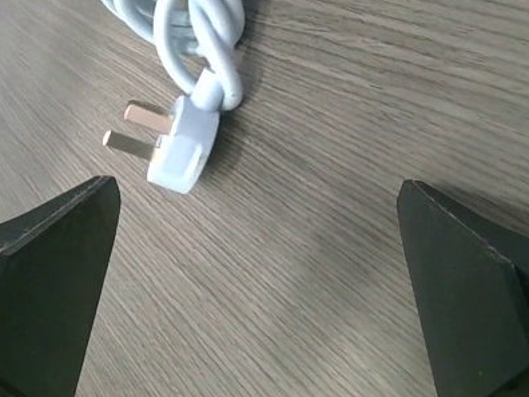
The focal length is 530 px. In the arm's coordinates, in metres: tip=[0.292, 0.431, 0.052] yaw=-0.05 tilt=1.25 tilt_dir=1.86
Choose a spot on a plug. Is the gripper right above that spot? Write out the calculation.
Plug: at (187, 128)
Spot straight below the gripper: (327, 203)
Gap right in the picture ≈ -0.051 m
Gap up in the picture ≈ 0.030 m
Picture right, in the arm's axes = (cos(yaw), sin(yaw)) = (cos(-0.05), sin(-0.05)) = (0.999, -0.050)
Picture up, in the arm's axes = (-sin(yaw), cos(yaw)) = (0.050, 0.999)
Move = gap right × picture right + gap up × picture up = -0.051 × (0.999, -0.050) + 0.030 × (0.050, 0.999) = (-0.049, 0.033) m
Target = tip + move = (0.292, 0.431) + (-0.049, 0.033) = (0.243, 0.464) m
Distance to move = √((-0.049)² + 0.033²) = 0.059 m
Lined up (within 0.02 m)? 0.059 ≥ 0.02, so no
